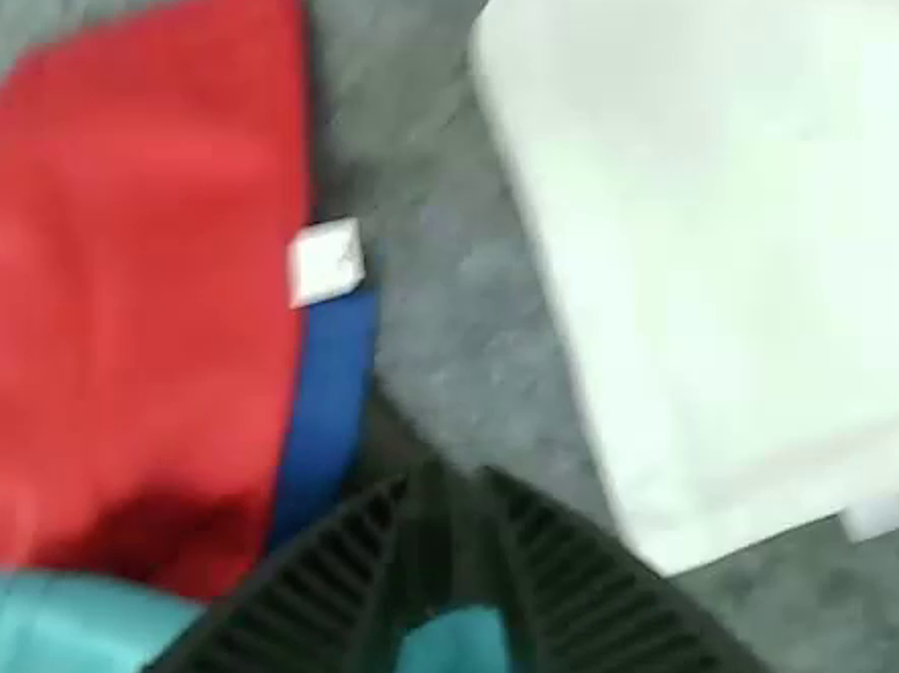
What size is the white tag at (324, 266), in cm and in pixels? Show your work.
Real size ≈ 1.7 cm
Edge pixels: (319, 224), (329, 297)
Apparent size = √((329 − 319)² + (297 − 224)²) = 74 px
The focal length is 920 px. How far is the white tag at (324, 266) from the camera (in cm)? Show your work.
Distance = focal length × real size / apparent size = 920 × 1.7 / 74 = 21.1 cm
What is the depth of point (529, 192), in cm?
21.5
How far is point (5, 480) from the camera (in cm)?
21.9
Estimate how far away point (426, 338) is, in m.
0.226
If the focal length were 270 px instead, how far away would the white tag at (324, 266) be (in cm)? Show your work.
Distance = focal length × real size / apparent size = 270 × 1.7 / 74 = 6.2 cm
